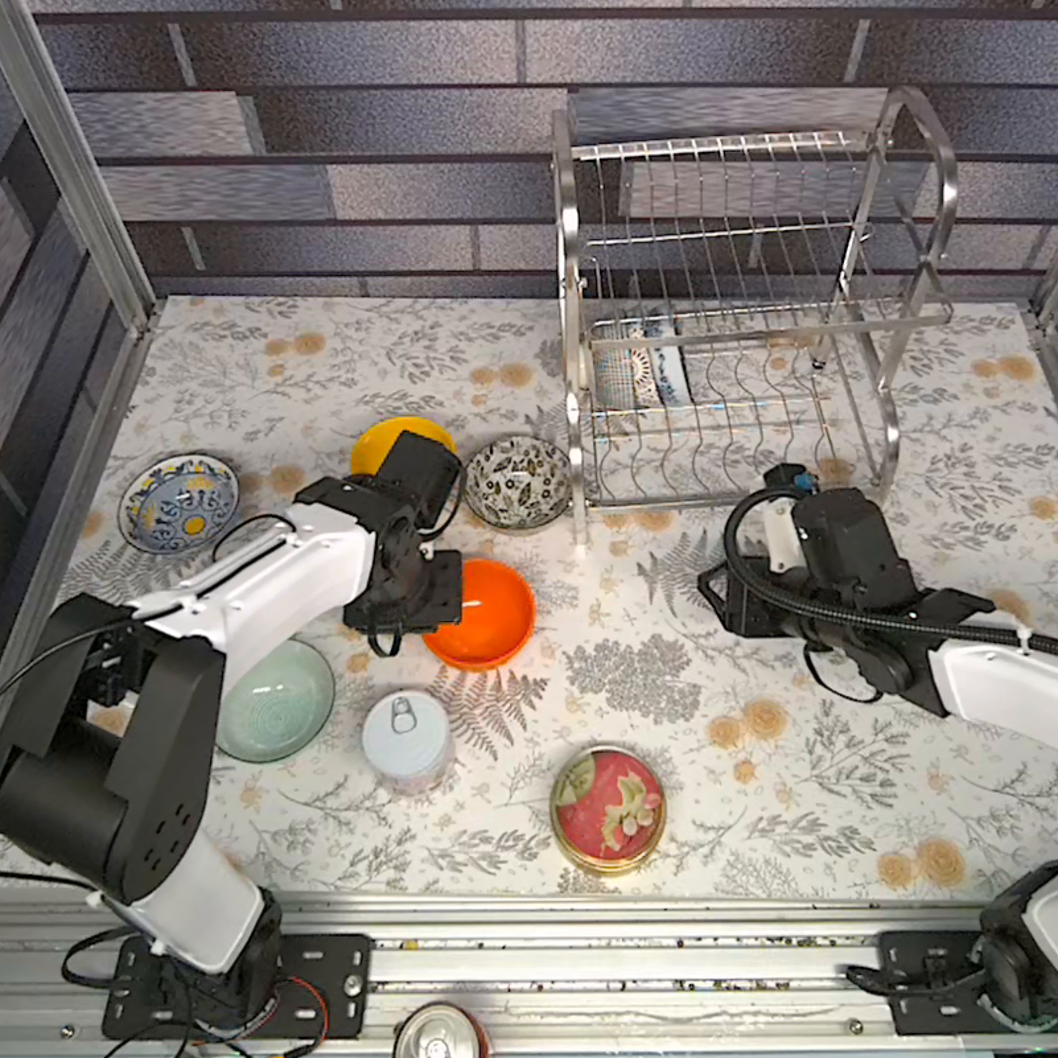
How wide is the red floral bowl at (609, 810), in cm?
10.3
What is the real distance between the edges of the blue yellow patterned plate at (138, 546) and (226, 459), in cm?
12.6
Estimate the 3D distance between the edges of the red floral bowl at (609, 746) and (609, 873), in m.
0.099
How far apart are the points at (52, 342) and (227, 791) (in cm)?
54.4
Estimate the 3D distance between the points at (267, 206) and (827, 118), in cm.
66.4
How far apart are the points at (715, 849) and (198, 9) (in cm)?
93.6
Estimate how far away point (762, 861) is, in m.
0.820
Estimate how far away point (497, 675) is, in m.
0.920
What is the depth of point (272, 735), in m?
0.864
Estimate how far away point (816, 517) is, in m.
0.721
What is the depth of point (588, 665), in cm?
93.4
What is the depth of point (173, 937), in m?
0.578
